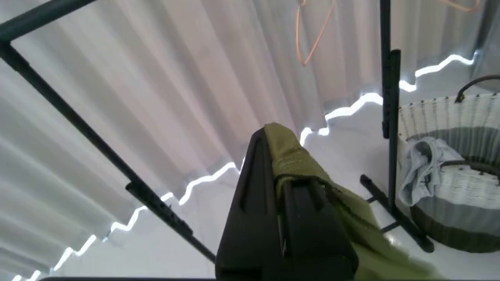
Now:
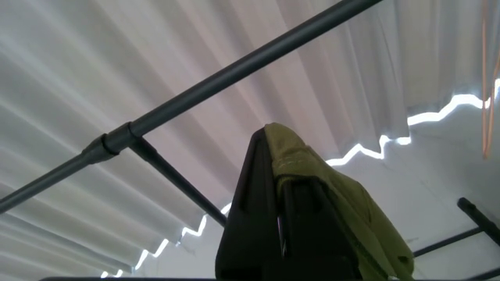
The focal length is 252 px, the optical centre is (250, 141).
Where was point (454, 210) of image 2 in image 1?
[356, 184]
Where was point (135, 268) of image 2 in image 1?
[54, 269]
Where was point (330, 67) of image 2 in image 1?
[251, 58]
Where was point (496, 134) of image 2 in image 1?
hidden
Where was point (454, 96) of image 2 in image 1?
[362, 94]
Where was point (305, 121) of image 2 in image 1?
[232, 109]
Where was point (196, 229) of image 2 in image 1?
[126, 223]
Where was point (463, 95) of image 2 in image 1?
[369, 94]
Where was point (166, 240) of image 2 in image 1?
[93, 236]
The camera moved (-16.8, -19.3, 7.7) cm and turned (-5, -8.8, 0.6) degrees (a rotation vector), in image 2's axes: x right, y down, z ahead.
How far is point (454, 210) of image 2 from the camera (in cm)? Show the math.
In image 1: (356, 184)
Lens distortion: small
Corrected for the turn = (356, 184) rotated by (5, 8.8, -0.6) degrees = (404, 163)
Parallax in x = 404 - 454 = -50 px
Pixels from centre = 404 - 250 = 154 px
Depth = (focal length · move right - pixels from centre · move ahead) / parallax = (252 · (-16.8) - 154 · 7.7) / (-50) = (-4233.6 - 1185.8) / (-50) = -5419.4 / (-50) = 108.4 cm
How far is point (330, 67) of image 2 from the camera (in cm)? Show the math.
In image 1: (251, 58)
Lens distortion: small
Corrected for the turn = (251, 58) rotated by (5, 8.8, -0.6) degrees = (290, 31)
Parallax in x = 290 - 330 = -40 px
Pixels from centre = 290 - 250 = 40 px
Depth = (focal length · move right - pixels from centre · move ahead) / parallax = (252 · (-16.8) - 40 · 7.7) / (-40) = (-4233.6 - 308) / (-40) = -4541.6 / (-40) = 113.5 cm
